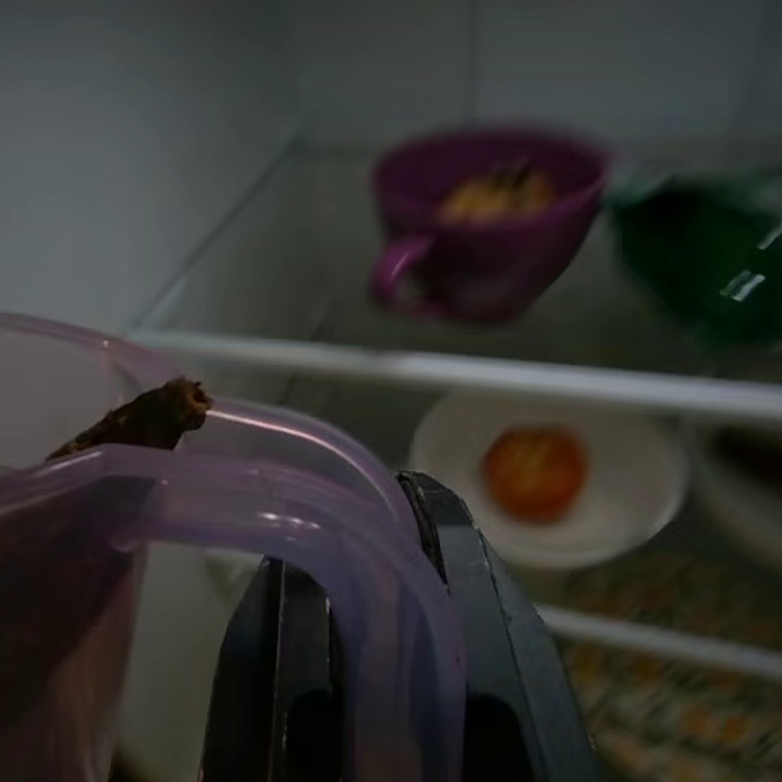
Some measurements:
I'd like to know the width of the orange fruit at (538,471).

2.3 inches

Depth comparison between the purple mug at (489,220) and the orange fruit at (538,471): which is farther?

the orange fruit

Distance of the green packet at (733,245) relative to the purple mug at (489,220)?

3.8 inches

